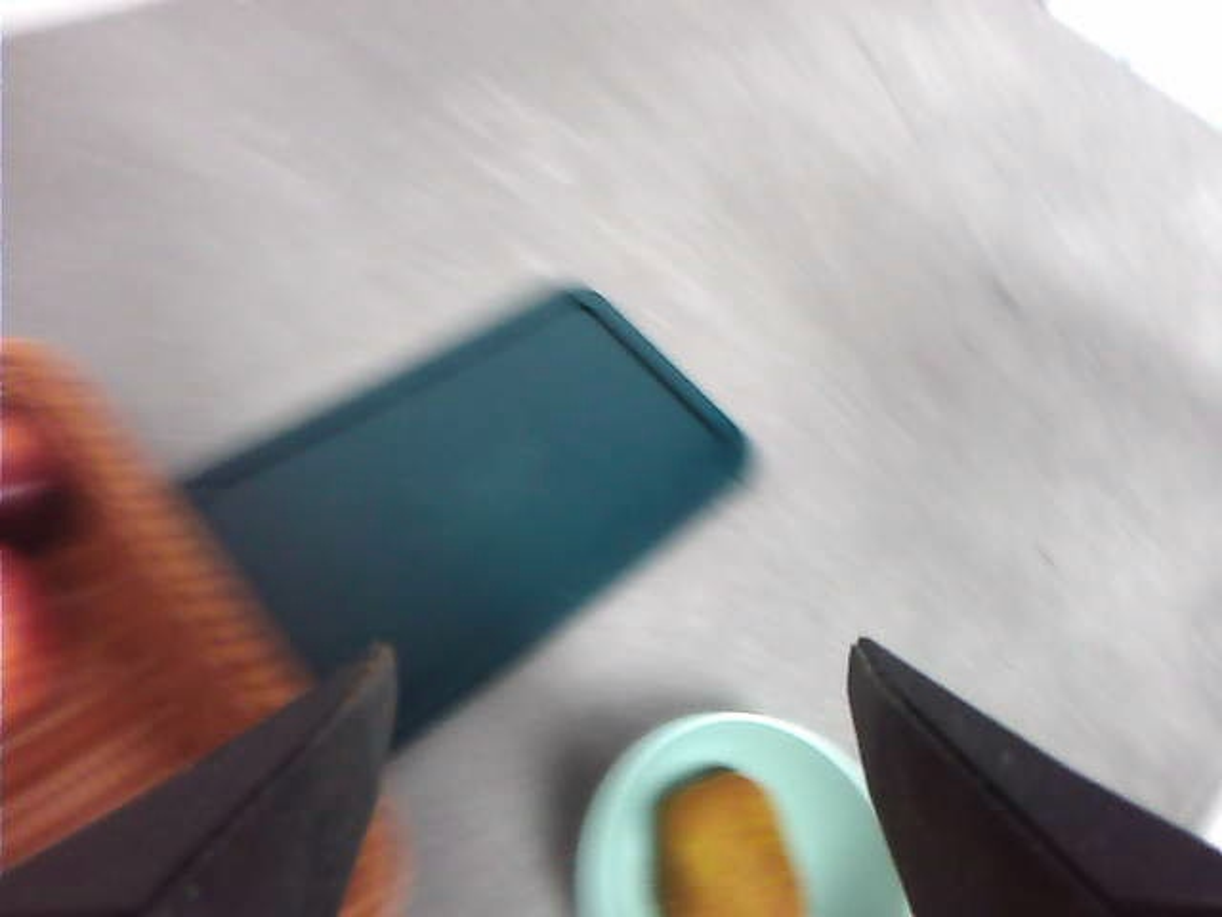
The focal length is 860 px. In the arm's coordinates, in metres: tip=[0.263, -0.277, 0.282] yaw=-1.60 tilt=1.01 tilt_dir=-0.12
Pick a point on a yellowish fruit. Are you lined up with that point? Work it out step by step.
Yellowish fruit: at (726, 870)
Spot straight below the gripper: below the image
Error right in the image ≈ 0.066 m
Error up in the image ≈ 0.021 m
Image right, in the arm's axes = (cos(yaw), sin(yaw)) = (cos(-1.60), sin(-1.60)) = (-0.029, -1.000)
Image up, in the arm's axes = (-sin(yaw), cos(yaw)) = (1.000, -0.029)
Move = error right × image right + error up × image up = 0.066 × (-0.029, -1.000) + 0.021 × (1.000, -0.029) = (0.019, -0.067) m
Goal = tip + move = (0.263, -0.277) + (0.019, -0.067) = (0.282, -0.344) m
Length of the move = √(0.019² + (-0.067)²) = 0.070 m
Lined up (within 0.02 m)? 0.070 ≥ 0.02, so no
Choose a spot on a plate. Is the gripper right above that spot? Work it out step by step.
Plate: at (480, 497)
Spot straight below the gripper: below the image
Error right in the image ≈ -0.039 m
Error up in the image ≈ 0.190 m
Image right, in the arm's axes = (cos(yaw), sin(yaw)) = (cos(-1.60), sin(-1.60)) = (-0.029, -1.000)
Image up, in the arm's axes = (-sin(yaw), cos(yaw)) = (1.000, -0.029)
Move = error right × image right + error up × image up = -0.039 × (-0.029, -1.000) + 0.190 × (1.000, -0.029) = (0.191, 0.033) m
Goal = tip + move = (0.263, -0.277) + (0.191, 0.033) = (0.454, -0.244) m
Length of the move = √(0.191² + 0.033²) = 0.194 m
Lined up (within 0.02 m)? 0.194 ≥ 0.02, so no
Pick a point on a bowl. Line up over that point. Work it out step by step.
Bowl: at (611, 841)
Spot straight below the gripper: below the image
Error right in the image ≈ 0.029 m
Error up in the image ≈ 0.038 m
Image right, in the arm's axes = (cos(yaw), sin(yaw)) = (cos(-1.60), sin(-1.60)) = (-0.029, -1.000)
Image up, in the arm's axes = (-sin(yaw), cos(yaw)) = (1.000, -0.029)
Move = error right × image right + error up × image up = 0.029 × (-0.029, -1.000) + 0.038 × (1.000, -0.029) = (0.037, -0.030) m
Goal = tip + move = (0.263, -0.277) + (0.037, -0.030) = (0.300, -0.307) m
Length of the move = √(0.037² + (-0.030)²) = 0.048 m
Lined up before moving (within 0.02 m)? 0.048 ≥ 0.02, so no
